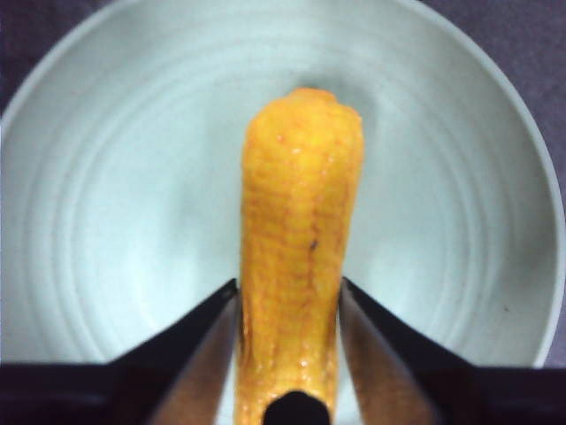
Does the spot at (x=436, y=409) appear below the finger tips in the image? yes
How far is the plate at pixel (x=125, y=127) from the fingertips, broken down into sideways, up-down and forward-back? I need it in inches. left 2.3 inches, up 1.9 inches and forward 1.2 inches
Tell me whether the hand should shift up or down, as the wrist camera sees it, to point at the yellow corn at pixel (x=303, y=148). up
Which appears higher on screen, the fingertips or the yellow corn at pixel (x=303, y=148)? the yellow corn at pixel (x=303, y=148)
